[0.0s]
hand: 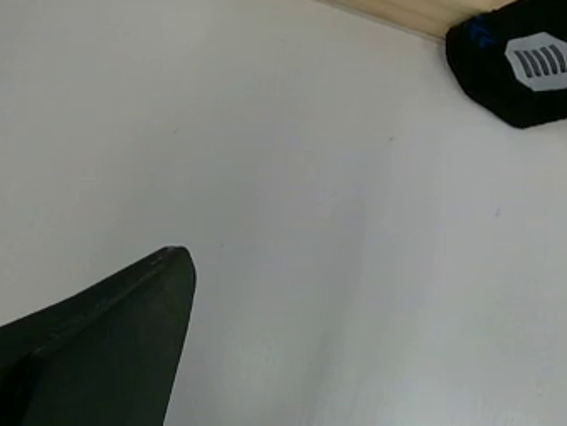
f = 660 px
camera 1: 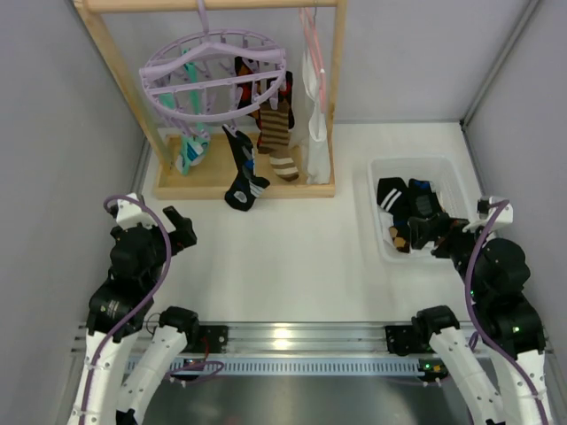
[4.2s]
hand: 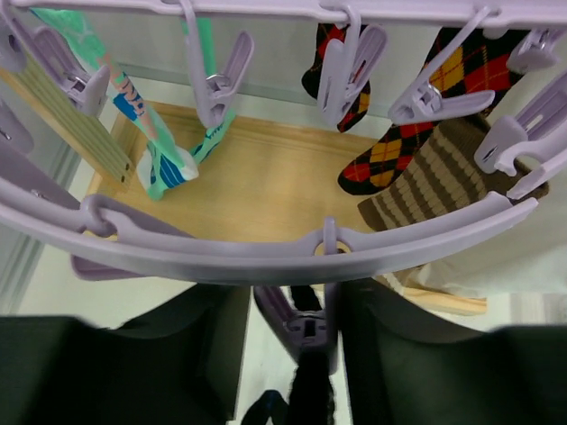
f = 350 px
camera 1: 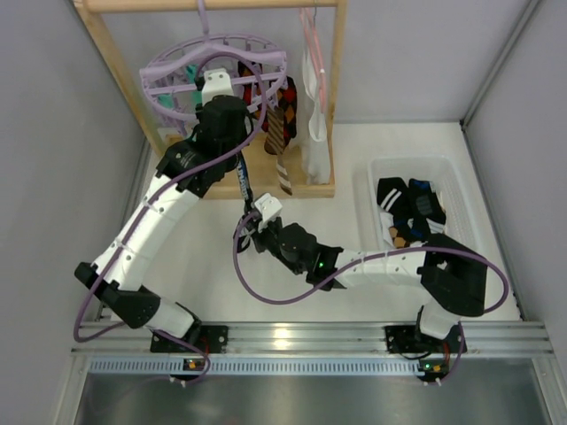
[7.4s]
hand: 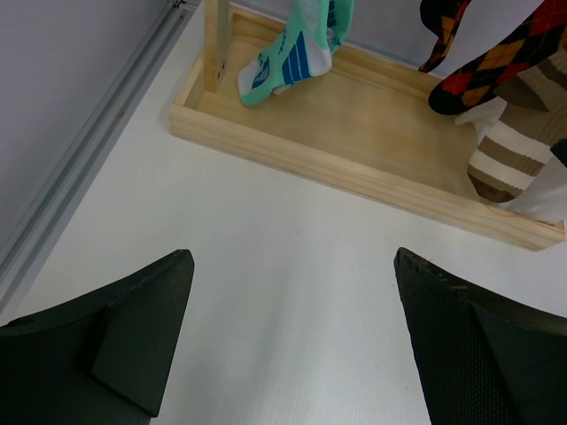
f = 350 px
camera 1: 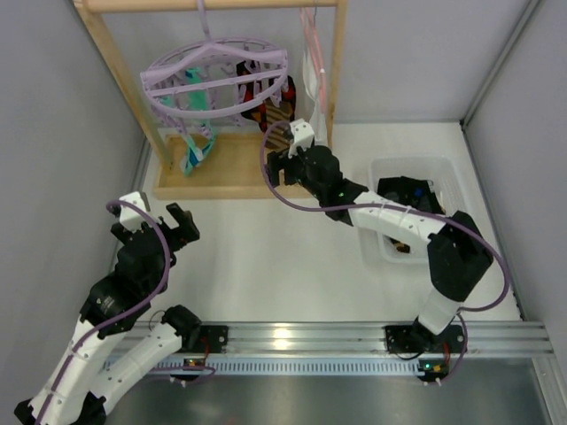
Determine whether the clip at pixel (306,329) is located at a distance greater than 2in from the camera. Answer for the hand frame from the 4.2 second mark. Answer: Yes
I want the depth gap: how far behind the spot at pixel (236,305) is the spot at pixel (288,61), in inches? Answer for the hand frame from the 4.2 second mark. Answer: 18.5
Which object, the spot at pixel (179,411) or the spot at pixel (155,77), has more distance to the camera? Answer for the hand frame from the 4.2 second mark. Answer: spot at pixel (155,77)
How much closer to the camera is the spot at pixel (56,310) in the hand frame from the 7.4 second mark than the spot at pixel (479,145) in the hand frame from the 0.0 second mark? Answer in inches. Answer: 13.7
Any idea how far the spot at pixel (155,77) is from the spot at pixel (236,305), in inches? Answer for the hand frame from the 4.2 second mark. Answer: 25.5
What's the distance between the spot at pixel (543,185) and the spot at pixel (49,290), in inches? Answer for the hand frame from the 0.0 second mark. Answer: 12.3
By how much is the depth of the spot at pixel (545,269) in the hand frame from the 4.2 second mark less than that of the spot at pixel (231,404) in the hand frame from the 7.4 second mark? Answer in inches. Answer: 3.4
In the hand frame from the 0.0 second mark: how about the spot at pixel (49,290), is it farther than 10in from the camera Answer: Yes
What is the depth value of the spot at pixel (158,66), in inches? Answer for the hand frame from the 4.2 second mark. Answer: 25.6
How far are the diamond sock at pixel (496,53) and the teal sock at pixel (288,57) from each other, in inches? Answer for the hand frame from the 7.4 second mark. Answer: 11.1
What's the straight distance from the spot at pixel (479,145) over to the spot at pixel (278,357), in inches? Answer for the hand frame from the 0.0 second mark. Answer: 7.6
